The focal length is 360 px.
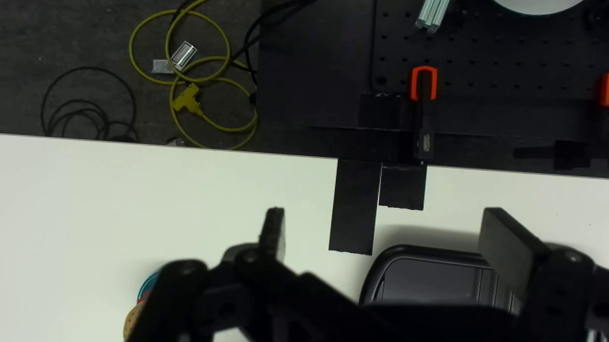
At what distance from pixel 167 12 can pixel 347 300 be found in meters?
1.513

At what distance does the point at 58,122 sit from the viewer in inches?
56.98

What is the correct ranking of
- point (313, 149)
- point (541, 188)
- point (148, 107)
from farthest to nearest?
point (148, 107) > point (313, 149) > point (541, 188)

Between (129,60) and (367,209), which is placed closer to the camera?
(367,209)

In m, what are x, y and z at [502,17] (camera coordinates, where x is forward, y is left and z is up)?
(0.413, -0.226, 0.175)

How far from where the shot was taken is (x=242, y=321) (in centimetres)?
11.6

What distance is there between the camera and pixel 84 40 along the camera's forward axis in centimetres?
142.6

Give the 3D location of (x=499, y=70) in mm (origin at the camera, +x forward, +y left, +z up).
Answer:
(416, -223, 115)

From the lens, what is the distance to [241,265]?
0.111 m

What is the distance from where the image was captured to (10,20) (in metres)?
1.459

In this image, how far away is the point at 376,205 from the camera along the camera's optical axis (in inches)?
16.35

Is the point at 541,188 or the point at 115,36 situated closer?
the point at 541,188

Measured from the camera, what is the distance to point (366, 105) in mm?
446

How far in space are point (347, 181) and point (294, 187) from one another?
6.2cm

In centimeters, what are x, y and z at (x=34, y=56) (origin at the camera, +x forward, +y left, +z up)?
(145.2, 105.7, 45.1)

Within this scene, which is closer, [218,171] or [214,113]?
[218,171]

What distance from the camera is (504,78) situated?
41.5cm

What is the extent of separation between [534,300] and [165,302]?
92 mm

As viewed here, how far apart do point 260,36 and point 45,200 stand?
33.8 centimetres

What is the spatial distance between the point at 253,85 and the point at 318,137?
307 millimetres

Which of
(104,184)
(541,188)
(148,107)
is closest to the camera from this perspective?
(541,188)

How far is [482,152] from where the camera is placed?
1.139 metres

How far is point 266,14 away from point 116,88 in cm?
117.7
